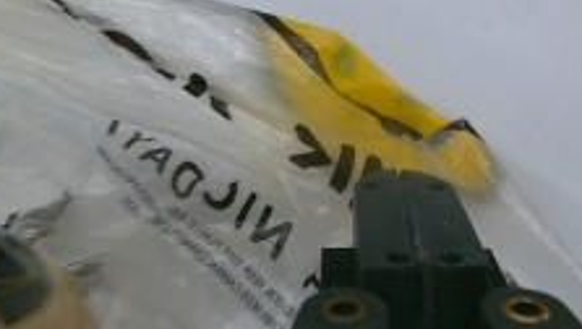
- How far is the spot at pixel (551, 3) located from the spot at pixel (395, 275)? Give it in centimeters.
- 24.6 centimetres.
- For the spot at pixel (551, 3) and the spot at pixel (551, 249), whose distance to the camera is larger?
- The spot at pixel (551, 3).
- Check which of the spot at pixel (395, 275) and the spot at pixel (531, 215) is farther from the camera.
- The spot at pixel (531, 215).
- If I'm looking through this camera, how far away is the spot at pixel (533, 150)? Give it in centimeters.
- 22.1 centimetres.
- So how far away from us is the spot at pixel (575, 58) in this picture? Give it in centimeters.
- 24.9 centimetres.
